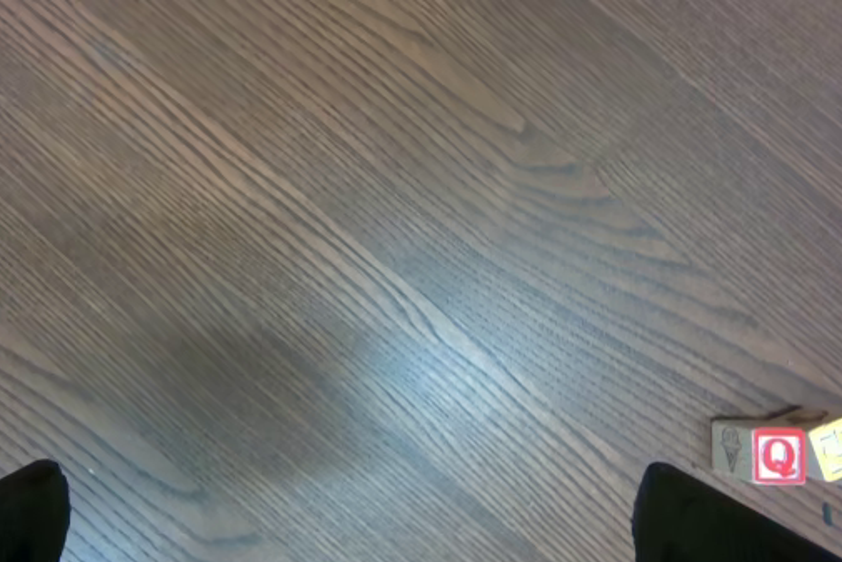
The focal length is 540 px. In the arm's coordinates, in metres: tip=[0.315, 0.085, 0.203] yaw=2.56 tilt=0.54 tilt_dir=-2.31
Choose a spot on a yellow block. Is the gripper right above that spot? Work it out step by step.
Yellow block: at (836, 439)
Where the gripper would land: (308, 391)
Error right in the picture ≈ 0.289 m
Error up in the picture ≈ -0.024 m
Picture right, in the arm's axes = (cos(yaw), sin(yaw)) = (cos(2.56), sin(2.56)) = (-0.836, 0.549)
Picture up, in the arm's axes = (-sin(yaw), cos(yaw)) = (-0.549, -0.836)
Move = error right × picture right + error up × picture up = 0.289 × (-0.836, 0.549) + (-0.024) × (-0.549, -0.836) = (-0.228, 0.179) m
Target = tip + move = (0.315, 0.085) + (-0.228, 0.179) = (0.087, 0.264) m
Length of the move = √((-0.228)² + 0.179²) = 0.290 m
Lined up (within 0.02 m)? 0.290 ≥ 0.02, so no
